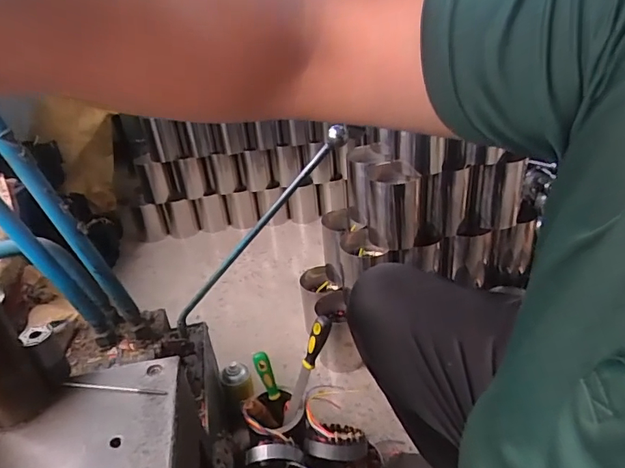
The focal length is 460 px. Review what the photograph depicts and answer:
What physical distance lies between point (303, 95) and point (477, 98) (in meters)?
0.118

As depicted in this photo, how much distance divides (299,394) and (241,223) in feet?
3.465

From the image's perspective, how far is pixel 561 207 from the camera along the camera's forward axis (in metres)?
0.282

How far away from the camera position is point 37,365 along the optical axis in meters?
0.547

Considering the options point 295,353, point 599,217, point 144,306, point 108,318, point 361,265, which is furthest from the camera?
point 144,306

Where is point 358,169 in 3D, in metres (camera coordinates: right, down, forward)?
(0.105, -0.147, 1.054)

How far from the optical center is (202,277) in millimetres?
1588

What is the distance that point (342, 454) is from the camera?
0.806 meters

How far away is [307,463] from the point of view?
830 millimetres

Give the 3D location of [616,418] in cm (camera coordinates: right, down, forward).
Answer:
(15.7, 9.5, 23.6)

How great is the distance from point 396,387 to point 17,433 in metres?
0.459

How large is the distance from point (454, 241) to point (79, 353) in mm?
782

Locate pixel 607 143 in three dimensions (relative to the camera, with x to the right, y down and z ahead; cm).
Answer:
(15.8, -4.9, 24.6)

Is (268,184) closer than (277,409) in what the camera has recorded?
No

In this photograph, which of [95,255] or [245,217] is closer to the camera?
[95,255]

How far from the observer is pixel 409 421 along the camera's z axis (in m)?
0.712

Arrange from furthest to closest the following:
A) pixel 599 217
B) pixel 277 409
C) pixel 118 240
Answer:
pixel 118 240 → pixel 277 409 → pixel 599 217

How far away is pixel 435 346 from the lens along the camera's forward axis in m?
0.580

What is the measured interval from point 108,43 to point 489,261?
1.086 metres

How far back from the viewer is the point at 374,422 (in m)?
0.989

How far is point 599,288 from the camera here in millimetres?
261

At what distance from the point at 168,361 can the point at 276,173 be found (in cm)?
126.3

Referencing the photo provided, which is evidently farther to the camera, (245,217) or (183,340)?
(245,217)
